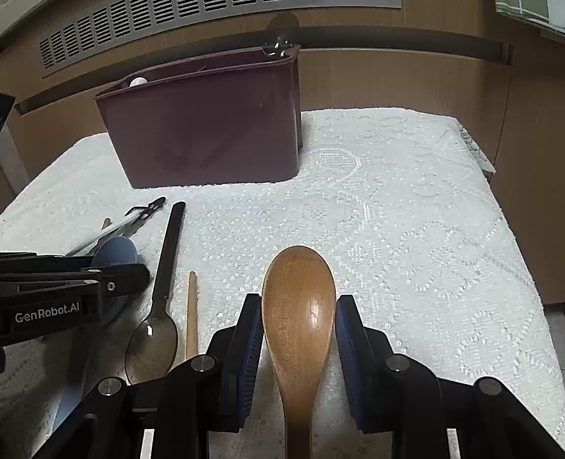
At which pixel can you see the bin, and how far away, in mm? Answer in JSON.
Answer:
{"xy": [205, 123], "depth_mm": 239}

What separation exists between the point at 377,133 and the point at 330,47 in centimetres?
12.5

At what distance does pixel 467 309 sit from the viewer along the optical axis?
0.495 feet

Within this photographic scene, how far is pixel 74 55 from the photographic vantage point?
0.365 m

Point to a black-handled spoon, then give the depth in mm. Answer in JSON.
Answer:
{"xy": [161, 286], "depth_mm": 191}

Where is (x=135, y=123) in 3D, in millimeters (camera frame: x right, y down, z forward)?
(-132, -93, 245)

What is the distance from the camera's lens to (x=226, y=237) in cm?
22.4

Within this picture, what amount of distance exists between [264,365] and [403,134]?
271 mm

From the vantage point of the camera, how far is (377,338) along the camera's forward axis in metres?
0.093

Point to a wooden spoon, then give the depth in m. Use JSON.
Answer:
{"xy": [300, 301], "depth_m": 0.117}

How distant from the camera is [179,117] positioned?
0.778ft

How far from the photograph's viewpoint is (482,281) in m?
0.162

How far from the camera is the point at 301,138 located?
303 millimetres

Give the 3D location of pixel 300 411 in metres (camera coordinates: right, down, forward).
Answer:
(0.006, 0.066, 0.099)

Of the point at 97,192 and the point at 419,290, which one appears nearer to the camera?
the point at 419,290

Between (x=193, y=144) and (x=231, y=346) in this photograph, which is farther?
(x=193, y=144)

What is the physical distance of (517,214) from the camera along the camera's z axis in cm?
40.6

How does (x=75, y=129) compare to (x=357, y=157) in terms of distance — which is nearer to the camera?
(x=357, y=157)

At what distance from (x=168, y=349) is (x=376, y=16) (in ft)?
1.233

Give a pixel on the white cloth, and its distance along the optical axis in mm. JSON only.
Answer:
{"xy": [403, 235], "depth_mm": 202}

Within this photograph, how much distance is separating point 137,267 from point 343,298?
0.449 feet
